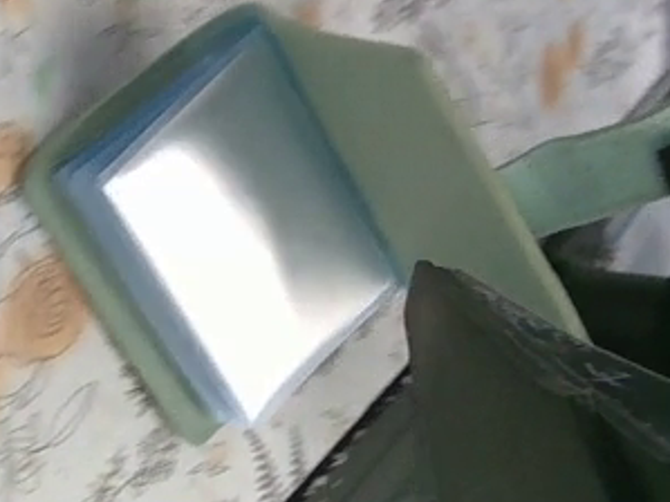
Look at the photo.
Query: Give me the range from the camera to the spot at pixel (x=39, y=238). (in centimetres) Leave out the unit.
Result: 23.2
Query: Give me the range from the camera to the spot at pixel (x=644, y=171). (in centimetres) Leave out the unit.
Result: 21.0
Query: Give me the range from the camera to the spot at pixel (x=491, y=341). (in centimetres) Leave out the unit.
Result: 11.8
